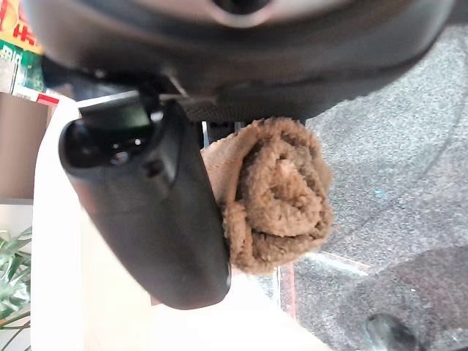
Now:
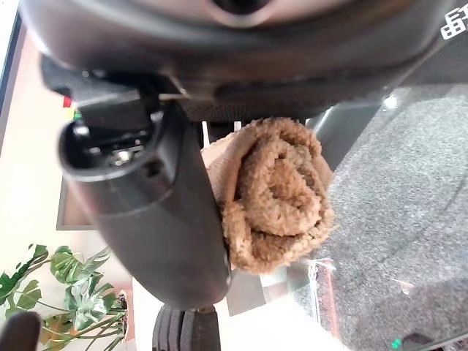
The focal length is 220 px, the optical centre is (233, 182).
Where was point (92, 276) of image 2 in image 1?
[14, 257]
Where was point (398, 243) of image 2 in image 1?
[368, 213]
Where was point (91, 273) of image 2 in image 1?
[15, 253]
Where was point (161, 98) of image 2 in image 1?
on the gripper
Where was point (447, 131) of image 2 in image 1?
[433, 82]
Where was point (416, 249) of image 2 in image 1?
[388, 219]
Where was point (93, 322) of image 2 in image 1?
[13, 311]
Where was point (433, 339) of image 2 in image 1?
[401, 319]
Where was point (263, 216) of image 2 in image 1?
moved
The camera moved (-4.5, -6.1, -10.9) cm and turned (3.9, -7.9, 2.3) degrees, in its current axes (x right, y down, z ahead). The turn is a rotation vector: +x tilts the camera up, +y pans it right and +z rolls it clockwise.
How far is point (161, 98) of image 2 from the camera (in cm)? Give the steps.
Same point in image 1: it moves with the camera, so can't triangulate
Depth by eye ~ 6.2 cm
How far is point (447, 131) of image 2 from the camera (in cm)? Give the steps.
Same point in image 1: (433, 82)
Lens distortion: small
Corrected for the turn = (433, 82) rotated by (-3.9, 7.9, -2.3) degrees = (484, 77)
Shift in y = 77 - 131 = -54 px
Pixels from centre = 77 - 182 = -105 px
Depth = (focal length * move down - pixels from centre * move ahead) / shift = (220 * (-6.1) - (-105) * (-10.9)) / (-54) = (-1342 - 1144.5) / (-54) = -2486.5 / (-54) = 46.0 cm
